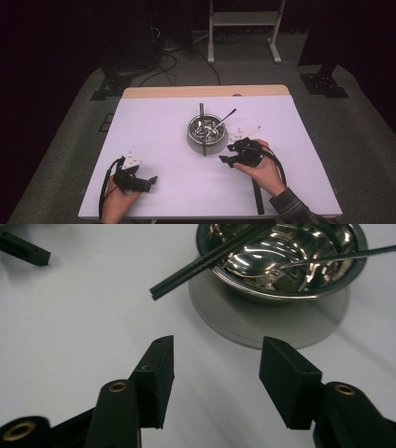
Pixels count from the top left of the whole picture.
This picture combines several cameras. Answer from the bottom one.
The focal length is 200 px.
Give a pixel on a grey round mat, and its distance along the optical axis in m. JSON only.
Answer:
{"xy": [262, 323], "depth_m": 0.183}

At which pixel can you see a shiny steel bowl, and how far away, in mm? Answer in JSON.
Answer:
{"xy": [328, 246], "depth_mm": 186}

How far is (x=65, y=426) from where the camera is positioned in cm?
6.1

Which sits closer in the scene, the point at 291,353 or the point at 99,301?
the point at 291,353

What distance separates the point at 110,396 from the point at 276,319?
6.32 inches

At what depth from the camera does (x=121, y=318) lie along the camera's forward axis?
19.9 cm

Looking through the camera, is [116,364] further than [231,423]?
Yes

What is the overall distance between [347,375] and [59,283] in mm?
296

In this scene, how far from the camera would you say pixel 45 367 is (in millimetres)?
177

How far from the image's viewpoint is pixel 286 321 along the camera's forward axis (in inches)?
7.21

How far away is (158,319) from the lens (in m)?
0.20

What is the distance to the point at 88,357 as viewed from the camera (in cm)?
18.0

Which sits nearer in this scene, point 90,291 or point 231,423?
point 231,423

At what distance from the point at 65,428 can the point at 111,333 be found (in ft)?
0.46

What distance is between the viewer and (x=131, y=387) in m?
0.07

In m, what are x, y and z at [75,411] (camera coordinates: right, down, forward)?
(-0.095, 0.060, 0.158)

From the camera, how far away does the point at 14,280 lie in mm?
228

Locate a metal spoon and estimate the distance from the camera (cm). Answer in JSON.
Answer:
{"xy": [337, 256], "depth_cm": 16.1}

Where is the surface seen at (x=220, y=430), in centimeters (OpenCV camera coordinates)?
(1.6, 7.0, 14.8)

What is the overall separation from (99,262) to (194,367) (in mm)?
171
